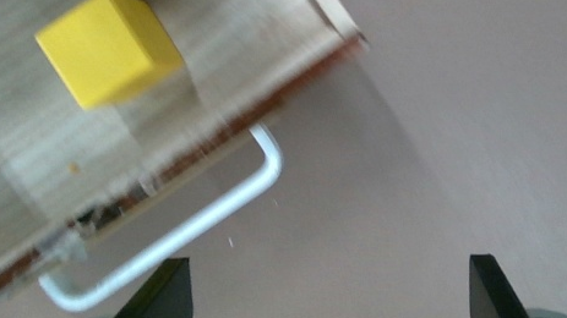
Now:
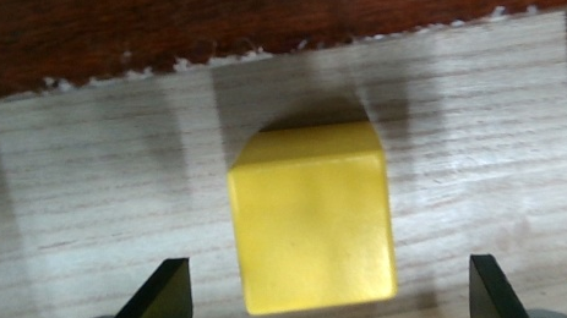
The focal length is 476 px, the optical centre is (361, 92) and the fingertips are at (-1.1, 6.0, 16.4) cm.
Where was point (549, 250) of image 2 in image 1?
[295, 28]
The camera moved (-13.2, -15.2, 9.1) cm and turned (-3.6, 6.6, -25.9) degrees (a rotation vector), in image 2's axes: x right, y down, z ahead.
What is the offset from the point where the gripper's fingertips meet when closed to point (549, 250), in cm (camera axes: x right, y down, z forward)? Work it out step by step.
Same point in image 1: (295, 28)
Lens distortion: small
Corrected for the turn = (295, 28) rotated by (3.6, -6.6, 25.9) degrees = (282, -39)
Parallax in y = -39 − 250 = -289 px
Pixels from centre = -39 − 92 = -131 px
Depth = (focal length × move down − pixels from centre × move ahead) ÷ parallax = (476 × (-15.2) − (-131) × 9.1) ÷ (-289) = (-7235.2 − (-1192.1)) ÷ (-289) = -6043.1 ÷ (-289) = 20.9 cm
Right of the camera = (x − centre x) × depth ÷ focal length = (549 − 361) × 20.9 ÷ 476 = 8.3 cm
Down from the camera = (y − centre y) × depth ÷ focal length = (250 − 92) × 20.9 ÷ 476 = 6.9 cm
From the fingertips = (right, down, depth) − fingertips = (8.3, 6.9, 20.9) − (-1.1, 6.0, 16.4) = (9.4, 0.9, 4.5) cm
Between the fingers? no
